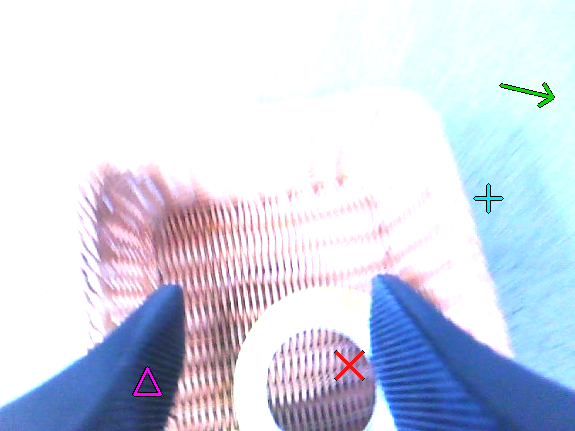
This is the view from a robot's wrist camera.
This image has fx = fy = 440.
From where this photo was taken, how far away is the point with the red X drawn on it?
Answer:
~30.6 centimetres
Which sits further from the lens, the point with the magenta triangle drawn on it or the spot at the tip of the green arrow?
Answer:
the spot at the tip of the green arrow
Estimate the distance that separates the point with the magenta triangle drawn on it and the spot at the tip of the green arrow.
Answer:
~44.1 centimetres
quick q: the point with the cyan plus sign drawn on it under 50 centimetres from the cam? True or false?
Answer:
true
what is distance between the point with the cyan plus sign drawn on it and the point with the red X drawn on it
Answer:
~17.6 centimetres
